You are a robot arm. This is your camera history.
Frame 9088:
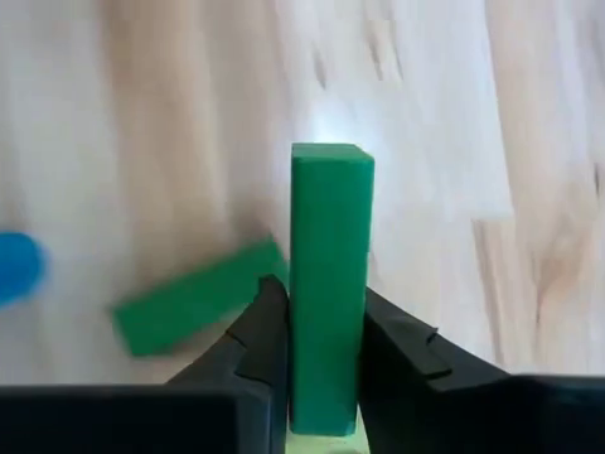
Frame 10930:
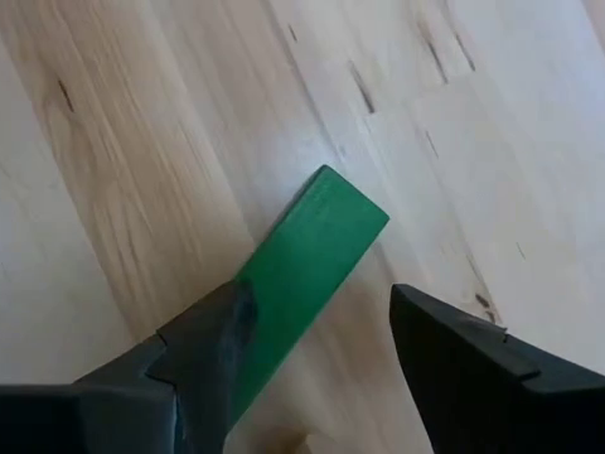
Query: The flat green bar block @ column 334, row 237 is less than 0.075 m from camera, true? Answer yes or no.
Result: No
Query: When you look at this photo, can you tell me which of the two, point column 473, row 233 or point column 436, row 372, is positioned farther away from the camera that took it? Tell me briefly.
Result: Point column 473, row 233 lies farther out.
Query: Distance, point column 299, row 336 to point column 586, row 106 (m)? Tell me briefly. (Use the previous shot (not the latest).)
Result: My estimate is 0.198 m.
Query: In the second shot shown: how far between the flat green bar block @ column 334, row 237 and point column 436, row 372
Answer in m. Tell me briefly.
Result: Around 0.044 m.
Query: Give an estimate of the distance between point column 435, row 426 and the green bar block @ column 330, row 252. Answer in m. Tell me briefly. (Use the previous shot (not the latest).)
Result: I'd say 0.032 m.
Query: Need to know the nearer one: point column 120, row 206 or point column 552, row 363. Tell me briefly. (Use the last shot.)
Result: Closer: point column 552, row 363
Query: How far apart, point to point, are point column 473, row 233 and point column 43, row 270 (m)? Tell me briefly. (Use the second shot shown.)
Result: Estimated: 0.125 m.
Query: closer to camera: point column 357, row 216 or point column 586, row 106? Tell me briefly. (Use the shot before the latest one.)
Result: Point column 357, row 216, I think.
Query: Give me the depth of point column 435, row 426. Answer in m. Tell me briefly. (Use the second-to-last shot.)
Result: Point column 435, row 426 sits about 0.054 m away.
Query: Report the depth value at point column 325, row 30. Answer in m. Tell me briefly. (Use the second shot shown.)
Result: Maybe 0.122 m.
